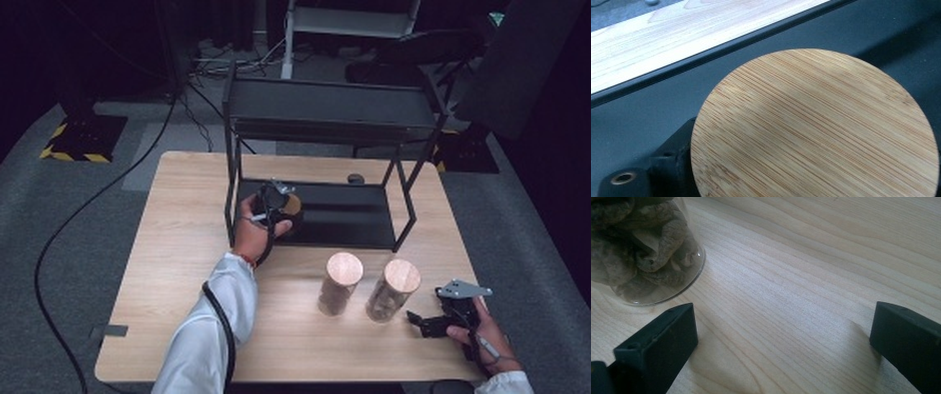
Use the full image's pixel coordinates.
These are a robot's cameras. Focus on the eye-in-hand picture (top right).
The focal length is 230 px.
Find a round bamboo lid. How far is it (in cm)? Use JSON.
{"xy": [814, 153], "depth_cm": 7.1}
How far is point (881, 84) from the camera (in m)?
0.08
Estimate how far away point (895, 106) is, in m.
0.08
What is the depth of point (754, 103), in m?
0.08
